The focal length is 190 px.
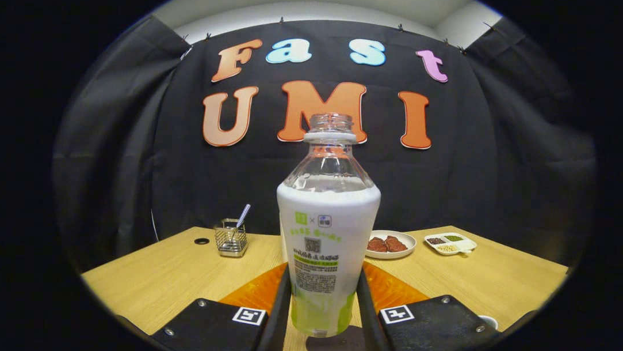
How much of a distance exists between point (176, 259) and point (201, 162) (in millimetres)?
500

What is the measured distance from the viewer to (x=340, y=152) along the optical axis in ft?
0.329

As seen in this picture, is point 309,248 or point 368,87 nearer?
point 309,248

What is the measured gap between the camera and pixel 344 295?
10.1 cm

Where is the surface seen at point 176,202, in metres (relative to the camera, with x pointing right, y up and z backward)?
(-0.622, -0.131, -0.692)

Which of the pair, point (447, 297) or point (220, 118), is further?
point (220, 118)

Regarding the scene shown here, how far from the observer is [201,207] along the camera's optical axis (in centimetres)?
72.0

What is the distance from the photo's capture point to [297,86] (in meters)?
0.696

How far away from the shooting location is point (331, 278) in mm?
94

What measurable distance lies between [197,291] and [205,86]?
3.109 ft

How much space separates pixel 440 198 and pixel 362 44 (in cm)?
97.2

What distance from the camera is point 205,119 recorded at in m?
0.712

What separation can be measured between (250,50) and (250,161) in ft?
2.297

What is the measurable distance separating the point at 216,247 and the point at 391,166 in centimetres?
69.1

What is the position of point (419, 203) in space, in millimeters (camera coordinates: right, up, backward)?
(454, -133, -693)

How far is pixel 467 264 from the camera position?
284 millimetres

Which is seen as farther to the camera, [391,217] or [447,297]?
[391,217]

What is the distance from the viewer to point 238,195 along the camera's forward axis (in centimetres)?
70.2

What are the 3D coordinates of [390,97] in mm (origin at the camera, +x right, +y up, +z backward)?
(337, 396, -703)

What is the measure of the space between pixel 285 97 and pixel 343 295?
2.485 feet

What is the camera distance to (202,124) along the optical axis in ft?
2.346
